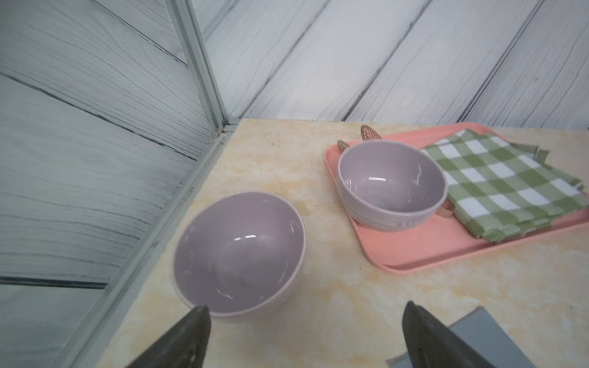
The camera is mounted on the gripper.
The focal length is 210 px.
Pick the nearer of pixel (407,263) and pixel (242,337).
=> Pixel (242,337).
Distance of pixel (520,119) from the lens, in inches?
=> 15.8 in.
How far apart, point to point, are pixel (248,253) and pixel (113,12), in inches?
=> 13.1 in.
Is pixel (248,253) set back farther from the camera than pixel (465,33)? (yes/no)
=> No.
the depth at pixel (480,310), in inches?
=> 7.5 in.
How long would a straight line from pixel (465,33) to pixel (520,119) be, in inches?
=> 8.1 in.
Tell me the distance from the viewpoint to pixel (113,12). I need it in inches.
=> 10.3 in.
